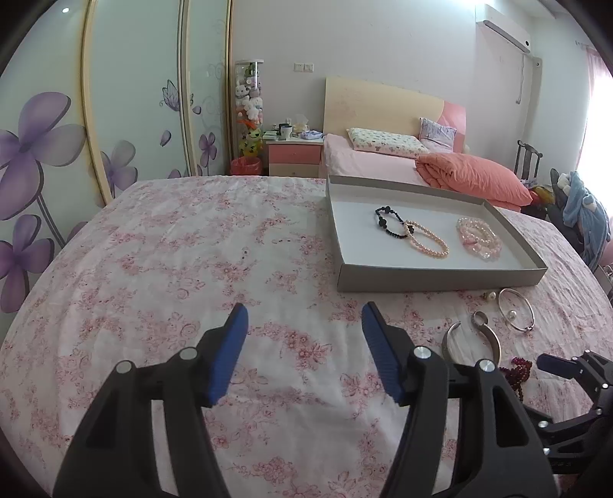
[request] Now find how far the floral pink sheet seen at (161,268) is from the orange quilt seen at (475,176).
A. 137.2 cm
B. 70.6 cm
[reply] A
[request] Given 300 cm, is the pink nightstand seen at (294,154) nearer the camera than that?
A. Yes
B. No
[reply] A
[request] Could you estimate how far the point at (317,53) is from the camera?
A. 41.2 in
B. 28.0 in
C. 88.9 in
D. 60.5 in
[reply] D
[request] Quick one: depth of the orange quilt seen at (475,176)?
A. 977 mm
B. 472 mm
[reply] A
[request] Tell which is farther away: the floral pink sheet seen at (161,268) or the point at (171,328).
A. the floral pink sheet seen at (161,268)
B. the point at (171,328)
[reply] A
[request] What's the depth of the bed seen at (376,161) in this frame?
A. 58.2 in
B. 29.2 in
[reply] A
